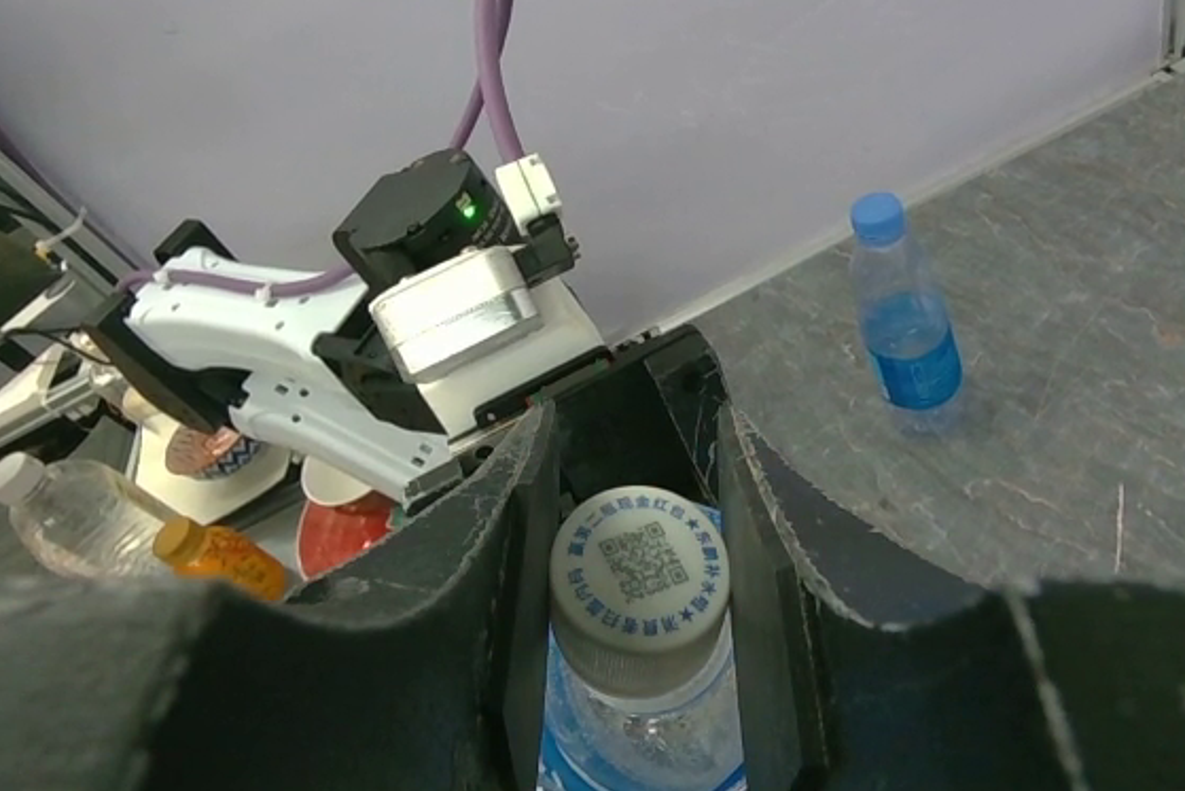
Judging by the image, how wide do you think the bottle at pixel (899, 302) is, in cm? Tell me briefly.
Measured across, the bottle at pixel (899, 302) comes to 5.9 cm.

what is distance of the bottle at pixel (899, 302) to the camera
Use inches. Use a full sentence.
Looking through the camera, the bottle at pixel (899, 302) is about 21.9 in away.

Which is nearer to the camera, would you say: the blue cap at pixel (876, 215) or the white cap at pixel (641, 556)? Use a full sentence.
In the depth comparison of the blue cap at pixel (876, 215) and the white cap at pixel (641, 556), the closer one is the white cap.

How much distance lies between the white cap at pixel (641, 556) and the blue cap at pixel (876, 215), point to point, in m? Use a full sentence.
Measured point to point, the white cap at pixel (641, 556) and the blue cap at pixel (876, 215) are 0.436 m apart.

